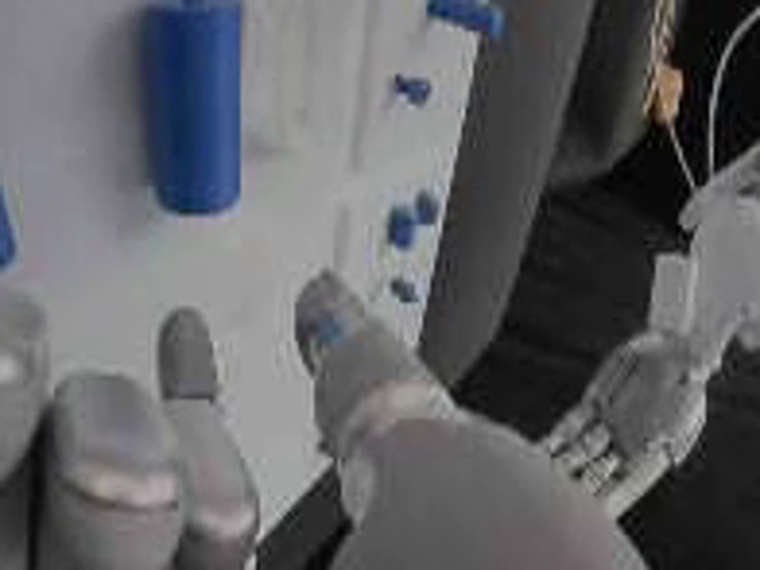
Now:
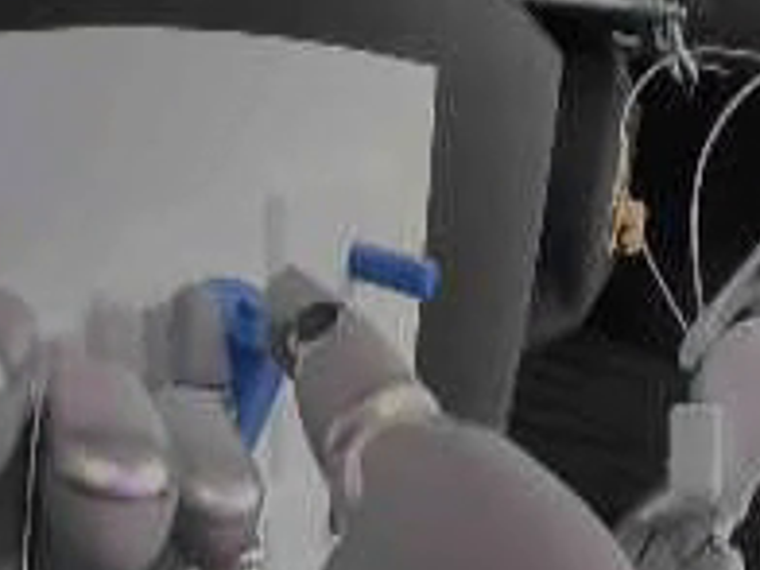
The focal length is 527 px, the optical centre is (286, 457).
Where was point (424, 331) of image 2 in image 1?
[472, 94]
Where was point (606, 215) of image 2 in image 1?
[643, 72]
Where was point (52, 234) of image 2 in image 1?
out of view
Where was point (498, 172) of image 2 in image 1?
out of view
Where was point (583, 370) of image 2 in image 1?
[601, 224]
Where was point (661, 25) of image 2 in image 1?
out of view
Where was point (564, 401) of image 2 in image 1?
[578, 249]
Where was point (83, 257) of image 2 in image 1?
out of view
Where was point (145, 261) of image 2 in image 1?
out of view
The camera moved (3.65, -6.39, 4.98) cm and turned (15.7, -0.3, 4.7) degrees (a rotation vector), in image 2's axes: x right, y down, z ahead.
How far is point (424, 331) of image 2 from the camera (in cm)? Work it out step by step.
Match in image 1: (472, 94)
Lens distortion: too large to triangulate
Estimated depth: about 37.5 cm
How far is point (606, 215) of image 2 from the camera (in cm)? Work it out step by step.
Match in image 1: (643, 72)
Lens distortion: too large to triangulate
Estimated depth: about 125.2 cm
